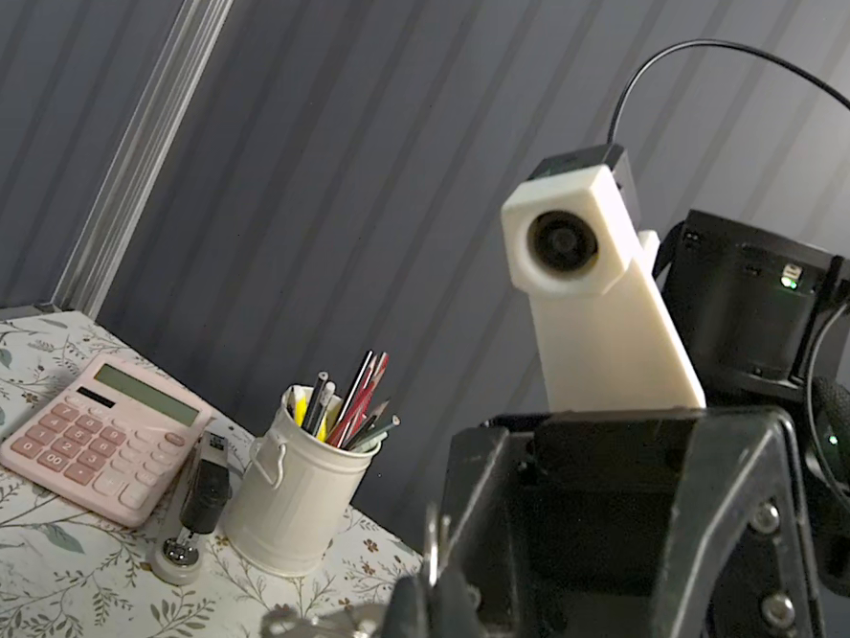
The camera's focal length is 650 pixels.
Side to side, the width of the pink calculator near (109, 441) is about 119 millimetres.
